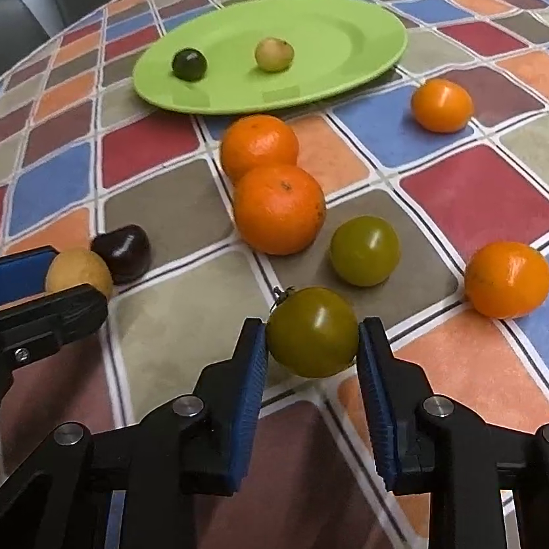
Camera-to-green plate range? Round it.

approximately 12 in

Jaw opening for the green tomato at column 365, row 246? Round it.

approximately 1 in

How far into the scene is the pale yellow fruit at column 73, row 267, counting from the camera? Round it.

approximately 5 in

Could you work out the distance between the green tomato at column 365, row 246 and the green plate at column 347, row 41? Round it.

approximately 9 in

